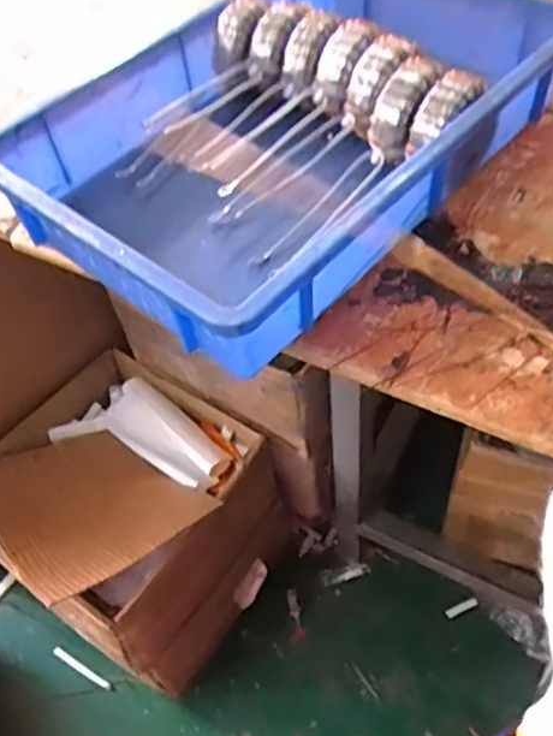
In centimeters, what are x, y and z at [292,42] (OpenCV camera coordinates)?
(1.3, -26.7, 57.5)

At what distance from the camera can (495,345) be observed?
1.546ft

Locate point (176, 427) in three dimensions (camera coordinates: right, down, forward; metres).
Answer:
(-0.146, 0.086, 1.017)

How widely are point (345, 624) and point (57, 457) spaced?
1.707ft

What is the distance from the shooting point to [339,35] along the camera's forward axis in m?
0.56

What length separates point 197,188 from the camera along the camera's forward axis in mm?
554

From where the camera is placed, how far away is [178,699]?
1063 millimetres

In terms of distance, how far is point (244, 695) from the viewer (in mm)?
1075

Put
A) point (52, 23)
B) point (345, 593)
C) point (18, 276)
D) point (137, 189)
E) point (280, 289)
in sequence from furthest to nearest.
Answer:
1. point (345, 593)
2. point (52, 23)
3. point (18, 276)
4. point (137, 189)
5. point (280, 289)

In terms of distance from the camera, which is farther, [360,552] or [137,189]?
[360,552]

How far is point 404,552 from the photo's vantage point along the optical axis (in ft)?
3.41

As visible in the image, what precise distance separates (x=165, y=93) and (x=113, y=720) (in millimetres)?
924

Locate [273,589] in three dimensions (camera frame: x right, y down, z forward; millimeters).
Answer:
(-5, 357, 1133)

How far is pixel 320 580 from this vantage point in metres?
1.15

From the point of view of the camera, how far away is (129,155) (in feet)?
1.95

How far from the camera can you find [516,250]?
0.51 metres

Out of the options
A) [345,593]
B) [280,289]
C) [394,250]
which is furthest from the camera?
[345,593]

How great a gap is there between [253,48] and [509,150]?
23.0 cm

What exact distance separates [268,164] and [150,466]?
574 millimetres

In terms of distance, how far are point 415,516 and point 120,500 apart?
1.414ft

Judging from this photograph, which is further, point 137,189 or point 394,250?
point 137,189

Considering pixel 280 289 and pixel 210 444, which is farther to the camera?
pixel 210 444

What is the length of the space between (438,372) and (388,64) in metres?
0.24
